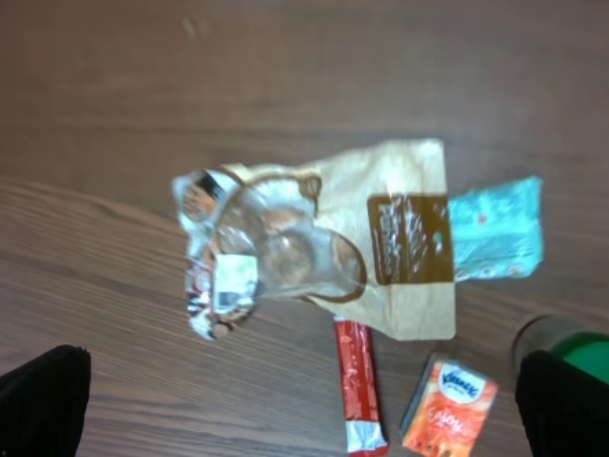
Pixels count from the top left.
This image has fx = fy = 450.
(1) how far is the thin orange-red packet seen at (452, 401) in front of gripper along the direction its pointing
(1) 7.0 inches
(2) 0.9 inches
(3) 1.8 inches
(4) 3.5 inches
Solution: (1)
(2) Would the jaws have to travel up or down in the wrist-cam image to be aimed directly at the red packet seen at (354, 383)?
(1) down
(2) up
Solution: (1)
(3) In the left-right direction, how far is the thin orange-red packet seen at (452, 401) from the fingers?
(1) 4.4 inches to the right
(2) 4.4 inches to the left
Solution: (1)
